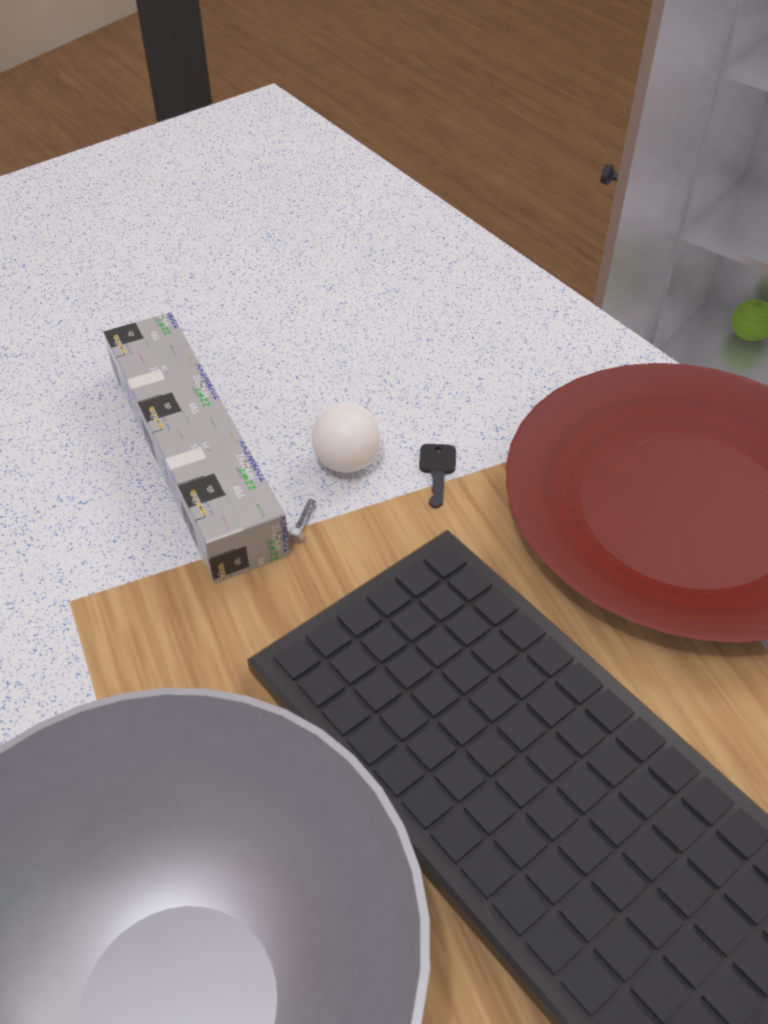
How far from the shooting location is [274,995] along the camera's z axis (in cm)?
39.6

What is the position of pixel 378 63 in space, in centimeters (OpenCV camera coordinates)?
(-1.5, -124.7, 280.8)

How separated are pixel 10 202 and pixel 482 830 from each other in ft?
1.98

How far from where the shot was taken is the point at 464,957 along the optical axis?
0.41 meters

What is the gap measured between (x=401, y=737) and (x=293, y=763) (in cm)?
6.8

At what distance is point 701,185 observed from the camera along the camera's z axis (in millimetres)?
1707

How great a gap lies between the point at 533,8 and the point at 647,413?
9.381ft

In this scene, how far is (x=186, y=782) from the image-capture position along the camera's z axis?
421 mm

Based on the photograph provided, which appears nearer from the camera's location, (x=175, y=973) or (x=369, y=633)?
(x=175, y=973)

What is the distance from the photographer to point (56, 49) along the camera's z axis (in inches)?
112.48

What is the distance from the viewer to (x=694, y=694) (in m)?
0.49

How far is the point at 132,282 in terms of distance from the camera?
2.317ft

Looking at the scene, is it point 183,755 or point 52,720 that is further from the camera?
point 183,755

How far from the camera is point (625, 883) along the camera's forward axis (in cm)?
41.3

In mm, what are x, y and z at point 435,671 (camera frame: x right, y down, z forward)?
(25, 76, 482)

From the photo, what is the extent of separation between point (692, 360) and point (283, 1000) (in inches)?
69.23

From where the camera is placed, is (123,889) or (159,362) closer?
(123,889)
